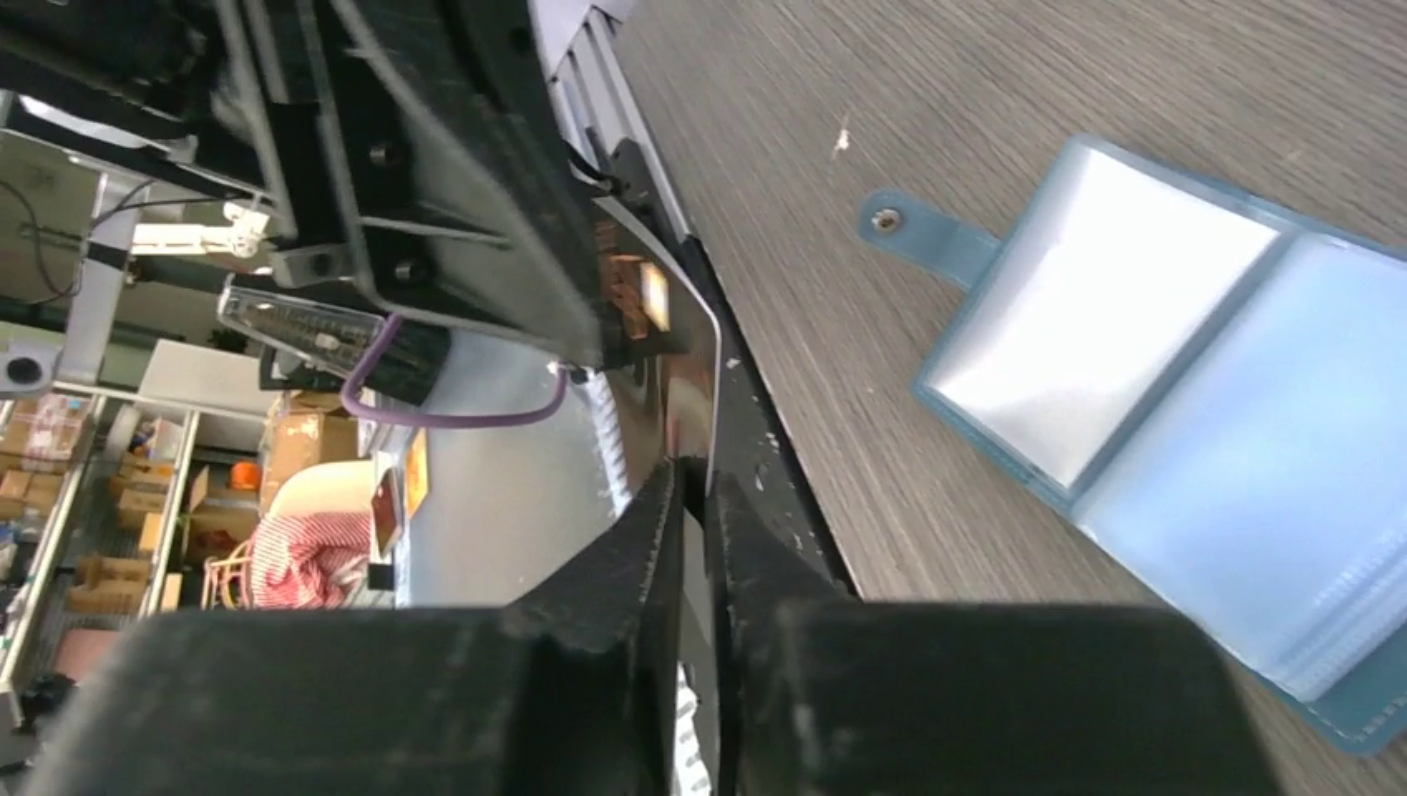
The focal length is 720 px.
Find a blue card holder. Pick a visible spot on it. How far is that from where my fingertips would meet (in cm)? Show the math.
Where the fingertips would meet: pixel (692, 482), depth ≈ 14.9 cm
Blue card holder: pixel (1165, 365), depth ≈ 20.1 cm
Ahead = object depth - fingertip depth = 20.1 - 14.9 = 5.2 cm
Right of the fingertips ≈ 13.3 cm
Down from the fingertips ≈ -2.7 cm
Total distance = sqrt(ahead^2 + right^2 + down^2) = sqrt(5.2^2 + 13.3^2 + (-2.7)^2) = 14.5 cm
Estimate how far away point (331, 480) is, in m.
1.531
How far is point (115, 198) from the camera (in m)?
0.638
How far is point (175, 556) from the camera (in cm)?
330.1
